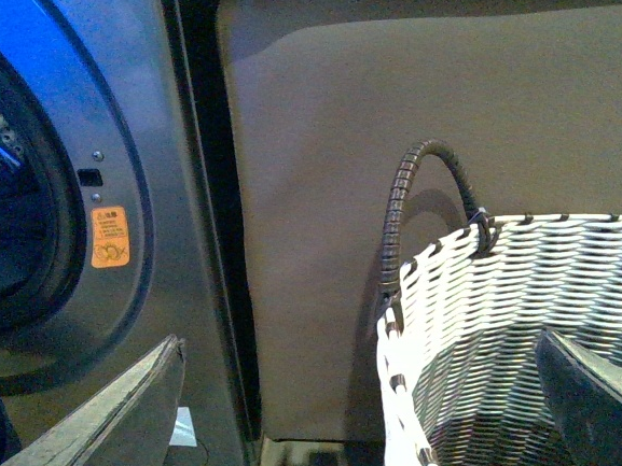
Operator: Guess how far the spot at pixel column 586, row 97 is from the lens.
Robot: 31.9 centimetres
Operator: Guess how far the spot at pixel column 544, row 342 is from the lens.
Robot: 9.7 centimetres
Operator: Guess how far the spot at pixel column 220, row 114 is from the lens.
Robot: 36.4 centimetres
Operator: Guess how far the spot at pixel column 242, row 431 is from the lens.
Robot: 50.9 centimetres
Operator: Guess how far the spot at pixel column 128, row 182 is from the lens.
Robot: 35.5 centimetres
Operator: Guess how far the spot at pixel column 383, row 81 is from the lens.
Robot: 32.2 centimetres
